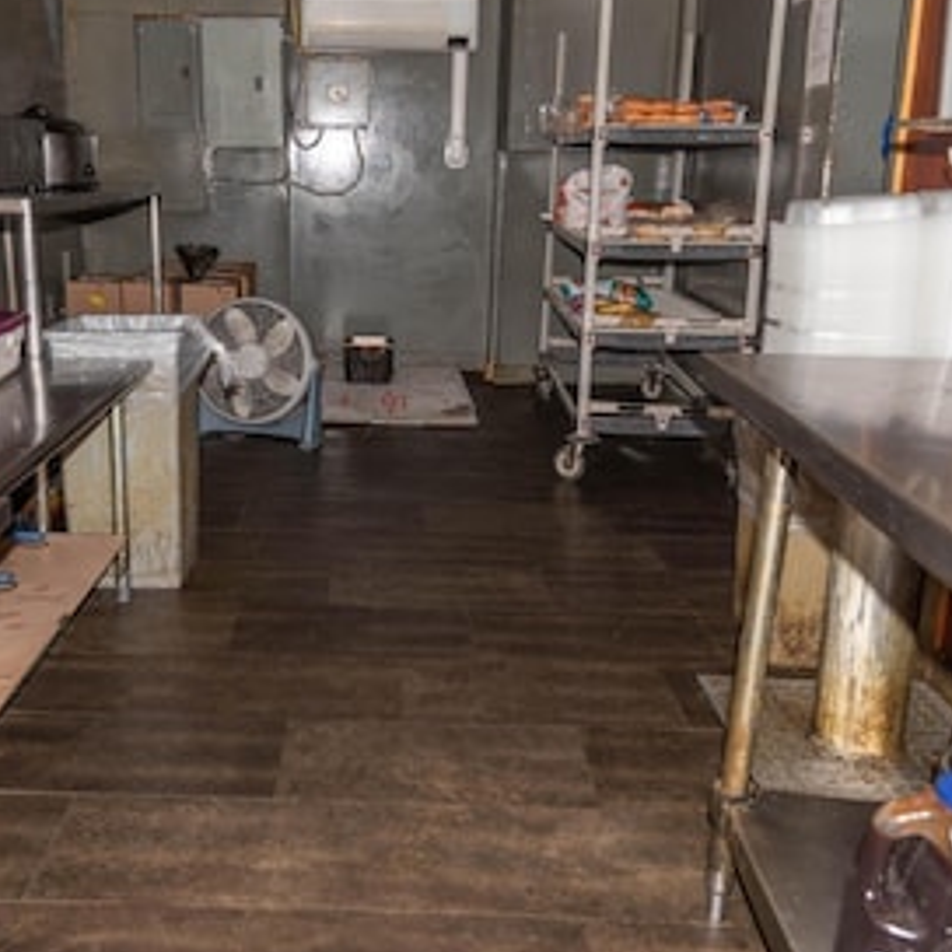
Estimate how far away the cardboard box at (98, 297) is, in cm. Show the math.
Opposite edges: (66, 283), (138, 280)
Actual size ≈ 30.2 cm
Size in the image = √((138 − 66)² + (283 − 280)²) = 72 px
Focal length ≈ 1070 px
Distance from the camera = focal length × actual size ÷ size in the image = 1070 × 30.2 ÷ 72 = 448.8 cm
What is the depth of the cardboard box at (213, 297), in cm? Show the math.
Opposite edges: (178, 303), (250, 285)
Actual size ≈ 32.2 cm
Size in the image = √((250 − 178)² + (303 − 285)²) = 74 px
Distance from the camera = focal length × actual size ÷ size in the image = 1070 × 32.2 ÷ 74 = 465.6 cm
